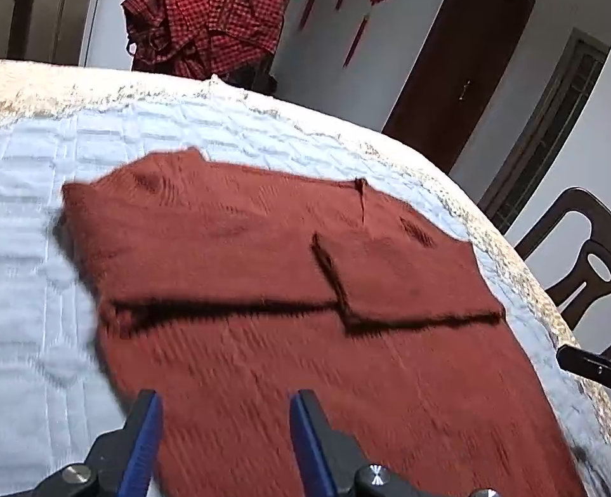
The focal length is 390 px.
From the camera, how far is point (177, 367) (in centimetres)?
16.5

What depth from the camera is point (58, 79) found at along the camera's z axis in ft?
1.363

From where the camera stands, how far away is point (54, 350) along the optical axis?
0.484ft

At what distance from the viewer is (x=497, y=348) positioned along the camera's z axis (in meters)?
0.306

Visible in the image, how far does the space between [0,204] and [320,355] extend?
0.228 metres

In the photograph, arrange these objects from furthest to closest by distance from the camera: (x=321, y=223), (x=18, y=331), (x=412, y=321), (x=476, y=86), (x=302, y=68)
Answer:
(x=302, y=68) → (x=476, y=86) → (x=321, y=223) → (x=412, y=321) → (x=18, y=331)

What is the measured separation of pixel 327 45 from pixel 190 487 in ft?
10.860

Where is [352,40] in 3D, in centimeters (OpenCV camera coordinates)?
(42.5, -156.9, 266.5)

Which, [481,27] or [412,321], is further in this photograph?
[481,27]

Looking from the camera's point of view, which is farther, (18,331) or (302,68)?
(302,68)

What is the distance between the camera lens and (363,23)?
255.4 centimetres

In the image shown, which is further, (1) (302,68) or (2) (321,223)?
(1) (302,68)

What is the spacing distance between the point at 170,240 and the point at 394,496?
193mm

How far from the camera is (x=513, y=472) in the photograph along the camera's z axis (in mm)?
204

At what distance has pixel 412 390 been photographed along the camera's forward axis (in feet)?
0.729

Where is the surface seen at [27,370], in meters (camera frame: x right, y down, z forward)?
(-0.120, 0.052, 0.133)

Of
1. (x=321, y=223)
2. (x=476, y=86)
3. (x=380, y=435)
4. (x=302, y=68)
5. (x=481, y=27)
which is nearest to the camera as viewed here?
(x=380, y=435)

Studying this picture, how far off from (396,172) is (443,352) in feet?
1.197

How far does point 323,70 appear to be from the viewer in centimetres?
296.6

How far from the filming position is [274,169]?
1.257 ft

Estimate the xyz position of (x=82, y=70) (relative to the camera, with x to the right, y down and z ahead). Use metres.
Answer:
(-0.309, -0.278, 0.465)

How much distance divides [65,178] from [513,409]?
15.16 inches

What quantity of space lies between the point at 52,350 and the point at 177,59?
1074 millimetres
